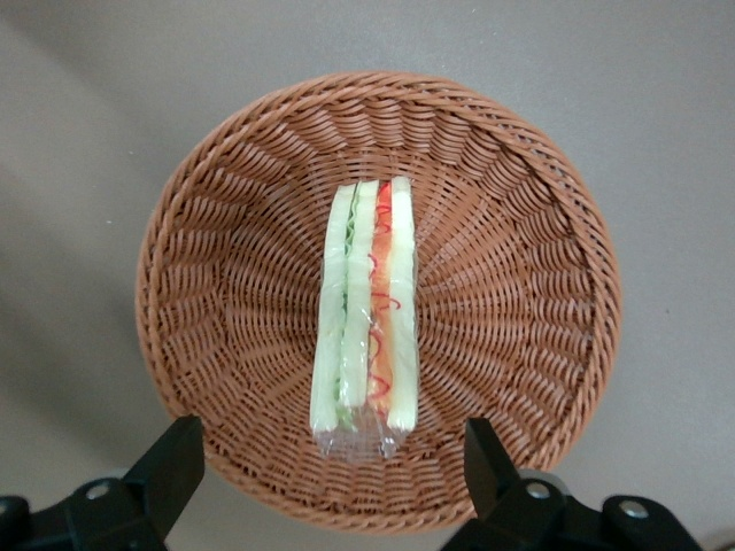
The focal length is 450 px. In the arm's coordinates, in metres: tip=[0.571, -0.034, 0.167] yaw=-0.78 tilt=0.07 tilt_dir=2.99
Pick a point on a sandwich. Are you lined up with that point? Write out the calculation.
Sandwich: pixel (364, 310)
Going straight down, the gripper lands at: (349, 372)
Error right in the picture ≈ 0.006 m
Error up in the picture ≈ 0.024 m
Picture right, in the arm's axes = (cos(yaw), sin(yaw)) = (cos(-0.78), sin(-0.78)) = (0.711, -0.703)
Picture up, in the arm's axes = (-sin(yaw), cos(yaw)) = (0.703, 0.711)
Move = error right · picture right + error up · picture up = 0.006 · (0.711, -0.703) + 0.024 · (0.703, 0.711) = (0.021, 0.013) m
New position = tip + move = (0.571, -0.034) + (0.021, 0.013) = (0.592, -0.021) m
Length of the move = √(0.021² + 0.013²) = 0.025 m
Lined up (within 0.02 m)? 0.025 ≥ 0.02, so no
